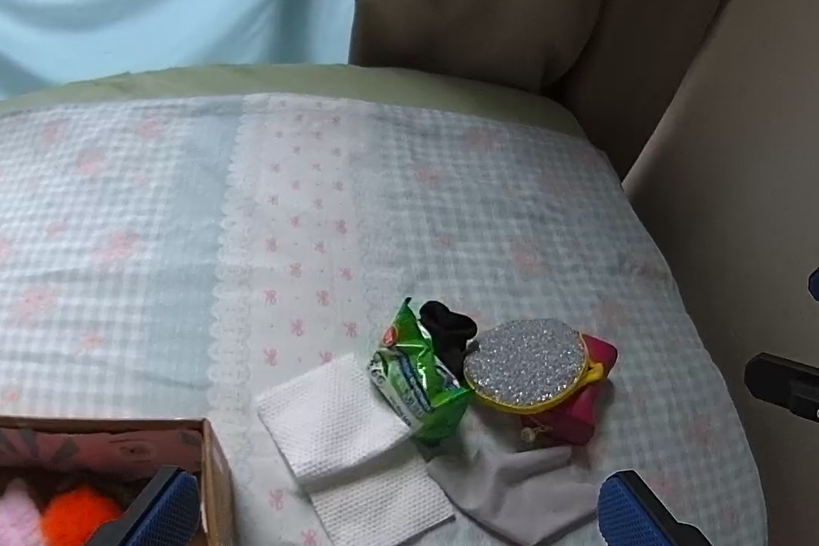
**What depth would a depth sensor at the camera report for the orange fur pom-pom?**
Approximately 24.6 cm

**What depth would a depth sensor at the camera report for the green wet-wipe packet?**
Approximately 34.4 cm

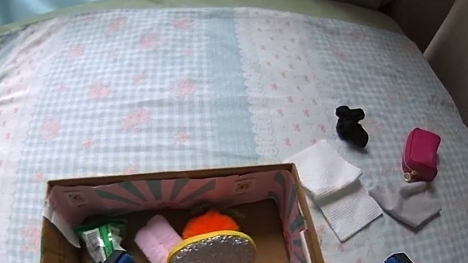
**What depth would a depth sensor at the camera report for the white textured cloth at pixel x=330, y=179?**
Approximately 46.1 cm

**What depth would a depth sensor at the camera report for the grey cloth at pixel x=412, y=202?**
Approximately 46.4 cm

